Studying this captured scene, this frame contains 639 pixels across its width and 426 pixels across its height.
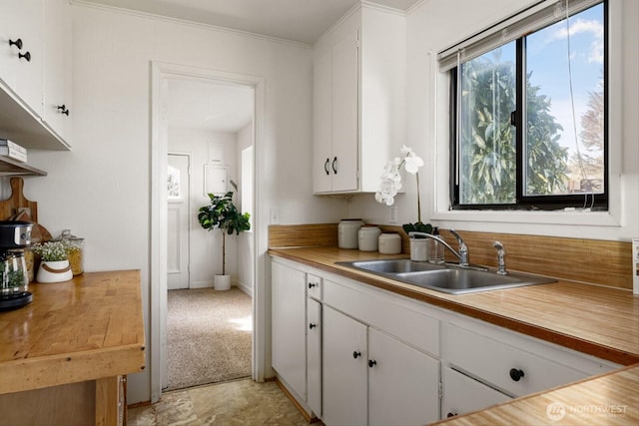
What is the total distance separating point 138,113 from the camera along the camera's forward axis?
99.1 inches

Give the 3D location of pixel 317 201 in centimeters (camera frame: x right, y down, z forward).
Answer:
(-2, -9, 303)

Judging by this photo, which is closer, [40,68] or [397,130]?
[40,68]

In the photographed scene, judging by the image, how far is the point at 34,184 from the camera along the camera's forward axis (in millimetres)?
2262

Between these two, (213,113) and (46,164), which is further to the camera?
(213,113)

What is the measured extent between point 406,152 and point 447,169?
298 mm

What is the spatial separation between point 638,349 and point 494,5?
5.60 feet

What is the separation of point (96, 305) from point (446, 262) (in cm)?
162

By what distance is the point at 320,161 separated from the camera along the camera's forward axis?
112 inches

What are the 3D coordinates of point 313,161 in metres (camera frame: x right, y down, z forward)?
(-0.05, -0.39, 3.00)

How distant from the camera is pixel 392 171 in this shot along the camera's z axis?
221 centimetres

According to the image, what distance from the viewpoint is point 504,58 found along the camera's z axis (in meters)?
2.02

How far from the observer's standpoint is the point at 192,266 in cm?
595

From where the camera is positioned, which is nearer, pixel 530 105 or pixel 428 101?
pixel 530 105

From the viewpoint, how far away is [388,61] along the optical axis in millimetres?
2447

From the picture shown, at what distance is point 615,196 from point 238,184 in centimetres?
533

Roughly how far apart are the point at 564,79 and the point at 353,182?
46.5 inches

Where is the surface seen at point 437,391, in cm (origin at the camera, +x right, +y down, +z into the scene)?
(39, 58, 129)

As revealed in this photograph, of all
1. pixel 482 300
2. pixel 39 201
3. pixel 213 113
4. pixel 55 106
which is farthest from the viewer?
pixel 213 113

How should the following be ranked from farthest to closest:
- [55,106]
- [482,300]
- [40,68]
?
1. [55,106]
2. [40,68]
3. [482,300]

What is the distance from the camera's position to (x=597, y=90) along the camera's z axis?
5.14ft

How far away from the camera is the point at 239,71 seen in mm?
2797

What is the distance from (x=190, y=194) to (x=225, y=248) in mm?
986
